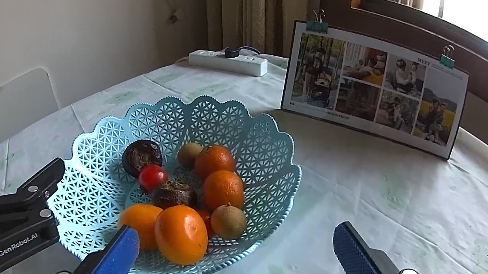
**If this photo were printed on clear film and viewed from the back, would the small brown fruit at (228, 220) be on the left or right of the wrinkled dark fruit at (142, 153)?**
left

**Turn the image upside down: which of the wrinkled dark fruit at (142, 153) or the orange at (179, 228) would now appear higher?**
the orange

